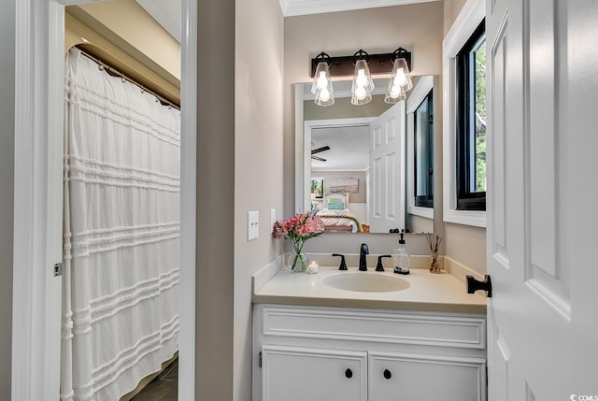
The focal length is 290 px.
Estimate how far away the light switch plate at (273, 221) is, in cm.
165.9
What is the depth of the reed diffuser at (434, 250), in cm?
178.1
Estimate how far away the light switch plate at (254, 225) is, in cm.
129.5
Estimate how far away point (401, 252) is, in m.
1.725
